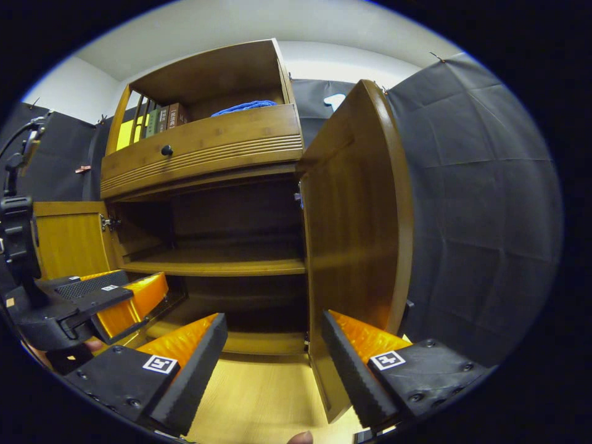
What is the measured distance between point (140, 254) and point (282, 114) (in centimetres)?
62.4

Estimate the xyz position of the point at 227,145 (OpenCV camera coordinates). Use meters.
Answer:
(-0.127, -0.167, 0.335)

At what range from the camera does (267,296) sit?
752 millimetres

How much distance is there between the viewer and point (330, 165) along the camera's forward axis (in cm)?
19.0

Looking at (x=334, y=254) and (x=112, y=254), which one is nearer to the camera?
(x=334, y=254)

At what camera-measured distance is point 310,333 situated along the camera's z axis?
34.9cm

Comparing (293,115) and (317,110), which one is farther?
(317,110)

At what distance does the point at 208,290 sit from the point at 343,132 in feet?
2.73

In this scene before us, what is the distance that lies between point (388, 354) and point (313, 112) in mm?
1079

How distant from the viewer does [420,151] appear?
0.83 metres

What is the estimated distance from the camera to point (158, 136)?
0.33 m

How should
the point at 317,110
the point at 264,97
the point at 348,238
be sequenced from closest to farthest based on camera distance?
1. the point at 348,238
2. the point at 264,97
3. the point at 317,110

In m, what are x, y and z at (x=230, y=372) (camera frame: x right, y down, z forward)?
(-0.159, 0.463, 0.362)

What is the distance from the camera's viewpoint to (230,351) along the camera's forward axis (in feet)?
1.35

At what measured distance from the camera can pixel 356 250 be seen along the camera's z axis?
0.16 metres

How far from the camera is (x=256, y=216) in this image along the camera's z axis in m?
0.71

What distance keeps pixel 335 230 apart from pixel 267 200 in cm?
52.9

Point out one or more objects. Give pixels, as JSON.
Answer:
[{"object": "blue cloth", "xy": [246, 106]}]
